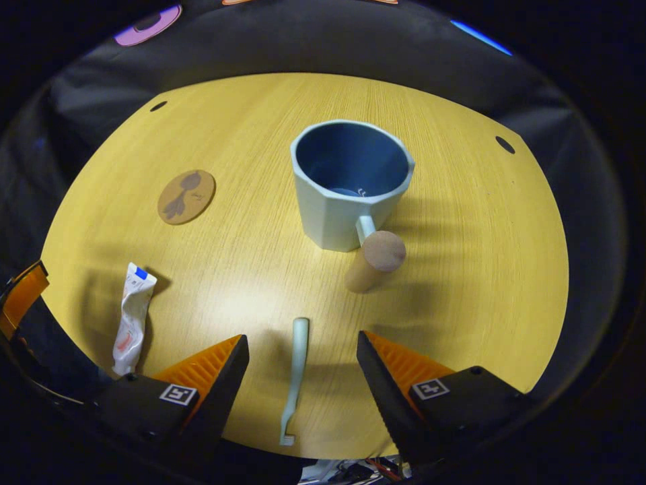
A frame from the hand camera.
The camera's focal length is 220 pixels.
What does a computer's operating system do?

It manages the computer's hardware and lets other programs run on it.

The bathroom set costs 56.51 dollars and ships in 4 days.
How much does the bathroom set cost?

56.51 dollars

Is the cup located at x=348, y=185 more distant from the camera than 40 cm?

No.

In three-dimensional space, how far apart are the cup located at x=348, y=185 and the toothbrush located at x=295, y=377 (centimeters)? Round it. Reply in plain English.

Close to 21 cm.

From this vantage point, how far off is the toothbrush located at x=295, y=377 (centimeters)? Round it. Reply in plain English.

Maybe 15 cm.

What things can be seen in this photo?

A cup with a handle, a round coaster, a white tube, a toothbrush and gripper fingers are visible around a wooden table.

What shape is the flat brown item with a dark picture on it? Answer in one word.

Round

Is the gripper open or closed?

It is open.

